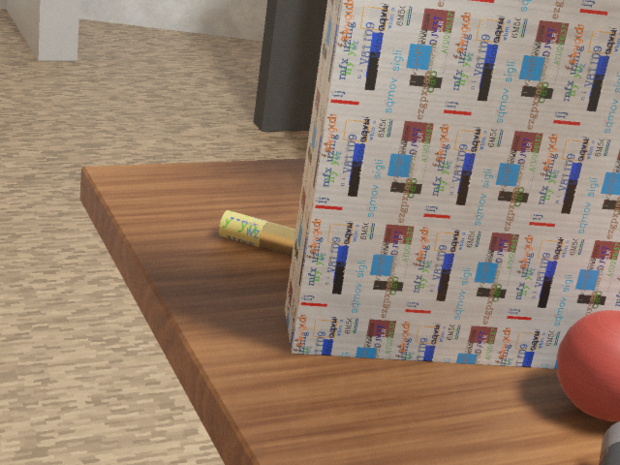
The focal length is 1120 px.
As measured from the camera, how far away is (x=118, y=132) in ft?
10.569

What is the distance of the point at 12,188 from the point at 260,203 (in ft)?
6.857

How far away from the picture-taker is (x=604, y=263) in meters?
0.630

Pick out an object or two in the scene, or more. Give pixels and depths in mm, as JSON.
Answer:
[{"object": "battery", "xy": [257, 232], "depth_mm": 744}]

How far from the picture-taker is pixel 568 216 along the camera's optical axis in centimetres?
61.5

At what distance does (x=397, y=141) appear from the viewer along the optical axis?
1.919 ft

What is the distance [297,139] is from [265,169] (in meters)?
2.495

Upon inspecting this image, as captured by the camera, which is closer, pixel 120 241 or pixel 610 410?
pixel 610 410

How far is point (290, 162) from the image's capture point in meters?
0.900

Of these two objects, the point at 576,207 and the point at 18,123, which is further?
the point at 18,123

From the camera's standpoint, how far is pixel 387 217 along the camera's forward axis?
60.4 cm

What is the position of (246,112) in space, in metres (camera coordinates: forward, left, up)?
(3.514, 0.199, 0.376)

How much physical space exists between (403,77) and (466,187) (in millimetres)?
73

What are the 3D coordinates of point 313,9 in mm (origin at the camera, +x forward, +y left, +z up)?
(3260, -10, 651)

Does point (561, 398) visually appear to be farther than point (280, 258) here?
No

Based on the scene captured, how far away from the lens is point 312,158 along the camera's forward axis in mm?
612

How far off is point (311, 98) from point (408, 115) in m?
2.833

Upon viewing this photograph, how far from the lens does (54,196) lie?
9.108 feet
